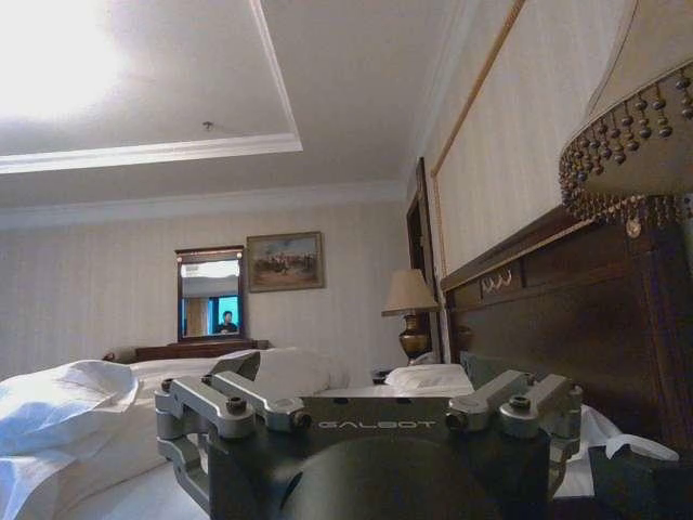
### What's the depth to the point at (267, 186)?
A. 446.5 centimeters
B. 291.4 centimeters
A

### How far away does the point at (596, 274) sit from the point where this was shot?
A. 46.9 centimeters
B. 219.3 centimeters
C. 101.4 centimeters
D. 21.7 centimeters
C

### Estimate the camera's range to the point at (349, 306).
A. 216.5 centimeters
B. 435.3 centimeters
B

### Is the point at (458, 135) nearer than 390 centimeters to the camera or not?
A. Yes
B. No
A

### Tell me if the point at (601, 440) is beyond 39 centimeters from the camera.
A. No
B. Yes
B

